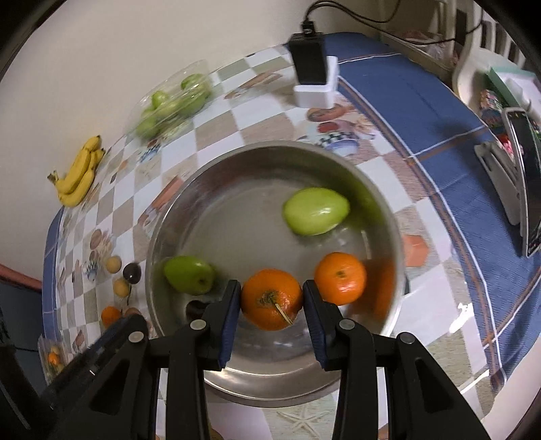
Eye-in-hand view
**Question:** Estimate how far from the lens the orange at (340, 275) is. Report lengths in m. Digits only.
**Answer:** 0.13

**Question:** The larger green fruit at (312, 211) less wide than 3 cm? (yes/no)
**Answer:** No

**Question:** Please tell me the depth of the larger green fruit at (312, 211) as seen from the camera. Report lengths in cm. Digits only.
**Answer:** 16

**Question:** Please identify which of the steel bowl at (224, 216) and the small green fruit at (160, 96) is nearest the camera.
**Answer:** steel bowl

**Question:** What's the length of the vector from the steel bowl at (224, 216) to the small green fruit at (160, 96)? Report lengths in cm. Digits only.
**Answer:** 33

